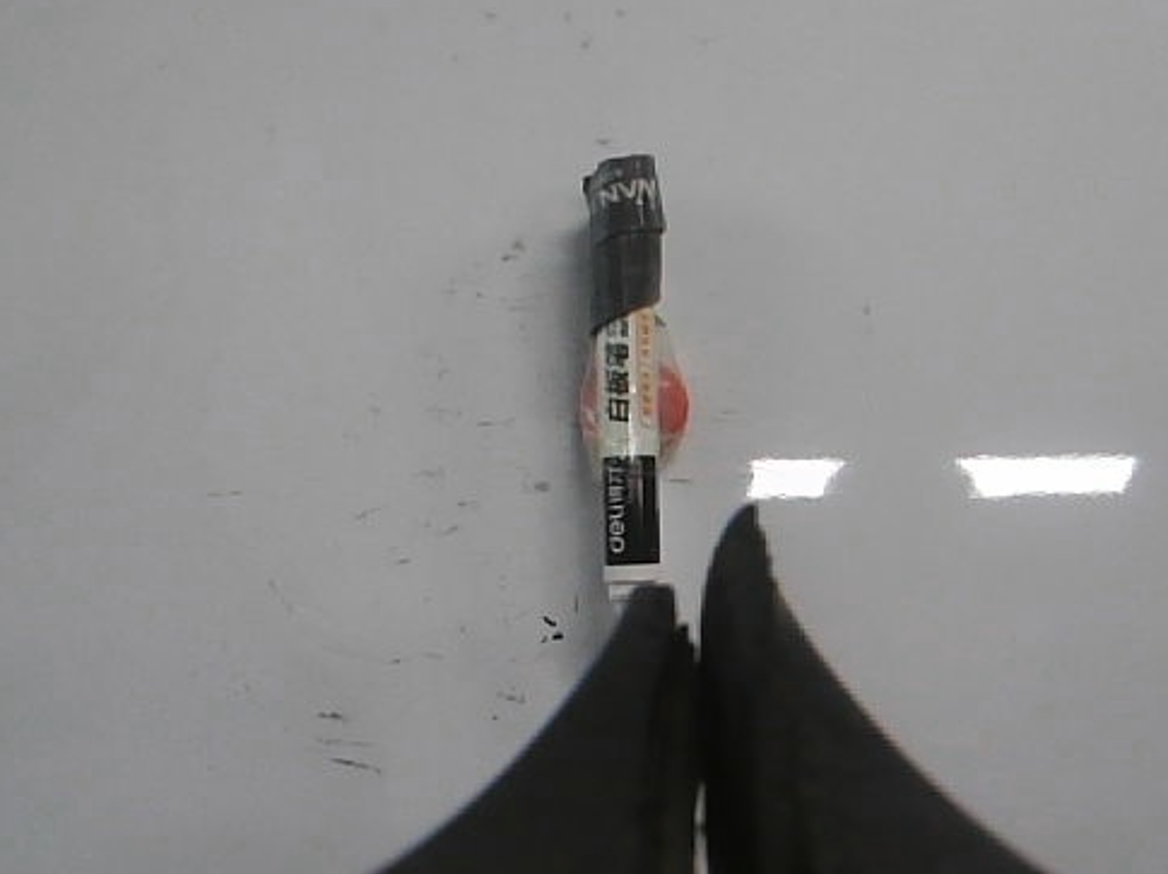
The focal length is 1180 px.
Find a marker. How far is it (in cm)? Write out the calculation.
Pixel: (629, 396)
Opposite edges: (586, 378), (680, 378)
Size in the image = 680 - 586 = 94 px
Actual size ≈ 2.5 cm
Distance = focal length * actual size / size in the image = 1180 * 2.5 / 94 = 31.4 cm
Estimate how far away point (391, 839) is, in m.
0.317
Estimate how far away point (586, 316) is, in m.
0.336
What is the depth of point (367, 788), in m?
0.318
